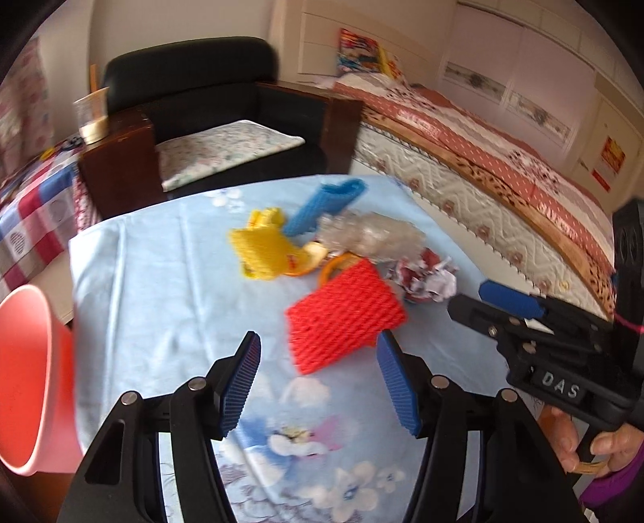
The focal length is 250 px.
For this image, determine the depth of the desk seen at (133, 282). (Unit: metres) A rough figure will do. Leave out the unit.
0.21
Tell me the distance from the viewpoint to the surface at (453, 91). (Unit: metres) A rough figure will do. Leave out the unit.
2.03
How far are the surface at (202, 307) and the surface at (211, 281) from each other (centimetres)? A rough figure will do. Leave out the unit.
3
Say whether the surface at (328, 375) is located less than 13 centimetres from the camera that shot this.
no
